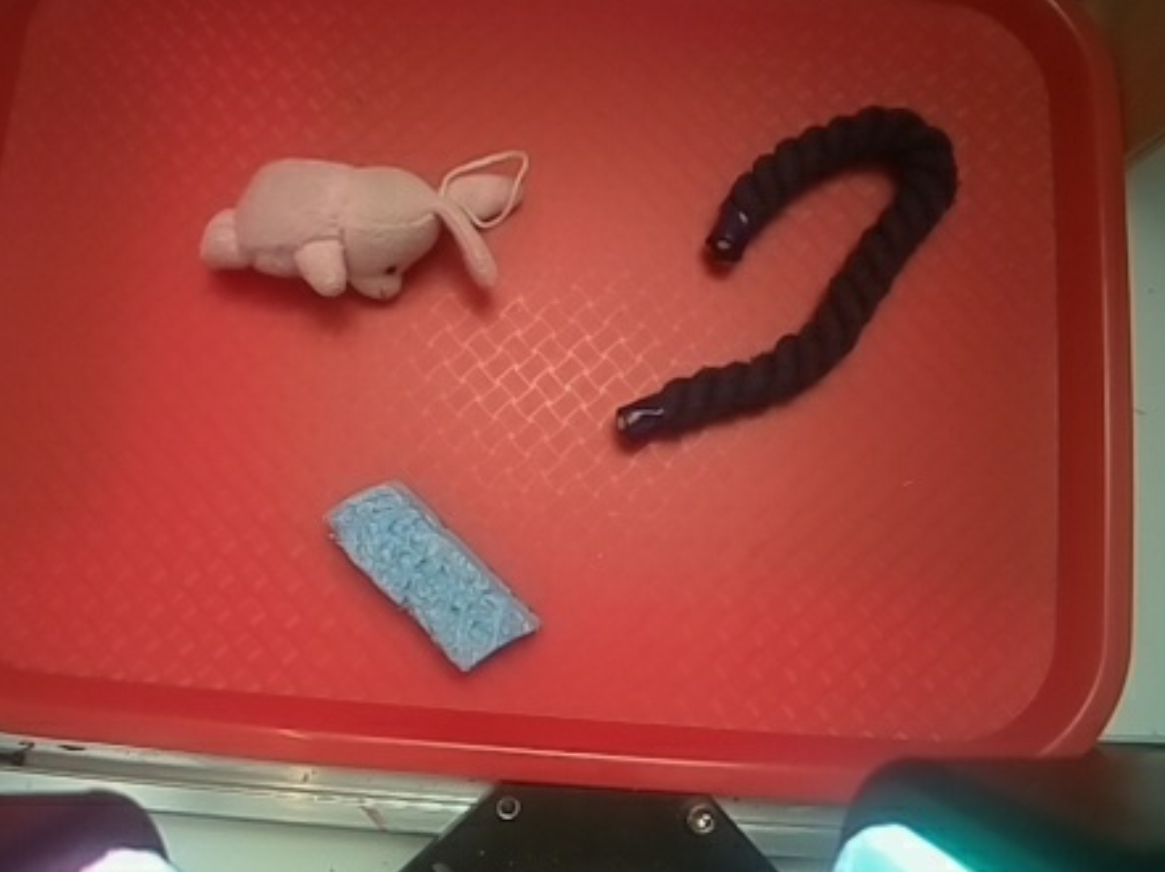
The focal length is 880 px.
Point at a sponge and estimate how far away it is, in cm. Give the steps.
Pixel: (437, 577)
Edge pixels: (352, 497), (503, 649)
Span in pixels = sqrt((503 - 352)^2 + (649 - 497)^2) = 214 px
Real span: about 6.9 cm
Distance = focal length * real span / span in pixels = 880 * 6.9 / 214 = 28.4 cm
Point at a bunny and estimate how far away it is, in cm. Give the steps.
Pixel: (344, 228)
Edge pixels: (204, 233), (494, 226)
Span in pixels = sqrt((494 - 204)^2 + (233 - 226)^2) = 290 px
Real span: about 9.5 cm
Distance = focal length * real span / span in pixels = 880 * 9.5 / 290 = 28.8 cm
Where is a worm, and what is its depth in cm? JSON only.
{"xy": [878, 262], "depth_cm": 29.0}
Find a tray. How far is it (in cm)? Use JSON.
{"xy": [1102, 405], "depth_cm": 27.8}
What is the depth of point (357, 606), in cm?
29.2
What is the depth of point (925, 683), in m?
0.28
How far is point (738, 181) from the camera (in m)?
0.29
